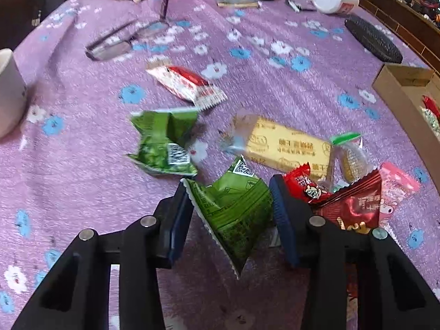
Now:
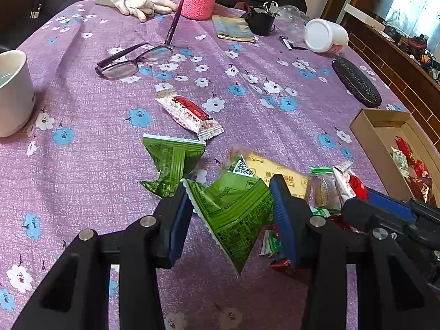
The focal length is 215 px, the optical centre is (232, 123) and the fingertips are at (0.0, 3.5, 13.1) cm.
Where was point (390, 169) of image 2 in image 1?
[422, 130]
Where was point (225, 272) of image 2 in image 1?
[229, 267]
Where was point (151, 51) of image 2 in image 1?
[146, 28]
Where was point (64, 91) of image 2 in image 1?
[55, 81]
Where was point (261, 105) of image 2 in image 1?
[269, 66]
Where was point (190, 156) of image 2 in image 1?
[184, 124]
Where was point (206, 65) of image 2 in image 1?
[205, 33]
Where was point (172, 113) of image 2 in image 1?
[166, 84]
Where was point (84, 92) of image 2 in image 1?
[75, 78]
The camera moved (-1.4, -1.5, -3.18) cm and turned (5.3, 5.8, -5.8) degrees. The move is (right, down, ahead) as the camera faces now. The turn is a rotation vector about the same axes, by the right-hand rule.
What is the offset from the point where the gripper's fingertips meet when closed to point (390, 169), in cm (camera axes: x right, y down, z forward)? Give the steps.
Same point in image 1: (422, 130)
Lens distortion: too large to triangulate
Depth: about 22.2 cm
Right of the camera: about 20.7 cm
Down from the camera: about 6.0 cm
From the fingertips = (right, down, depth) - fingertips = (20.7, 6.0, 22.2) - (0.0, 3.5, 13.1) = (20.7, 2.5, 9.1) cm
Is that point where the fingertips would close? no
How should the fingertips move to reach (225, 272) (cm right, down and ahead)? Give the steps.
Same point in image 1: (229, 267)
Lens distortion: noticeable, but triangulation still works here
Corrected for the turn = (229, 267) rotated by (-5.3, -5.8, 5.8) degrees = (189, 297)
Disparity in x = 189 - 225 = -36 px
Pixels from centre = 189 - 232 = -43 px
Depth = (focal length * move right - pixels from centre * move ahead) / disparity = (215 * (-1.4) - (-43) * (-3.18)) / (-36) = (-301 - 136.74) / (-36) = -437.74 / (-36) = 12.2 cm
Right of the camera: about -0.5 cm
Down from the camera: about 10.2 cm
From the fingertips = (right, down, depth) - fingertips = (-0.5, 10.2, 12.2) - (0.0, 3.5, 13.1) = (-0.5, 6.7, -0.9) cm
Is that point where the fingertips would close? no
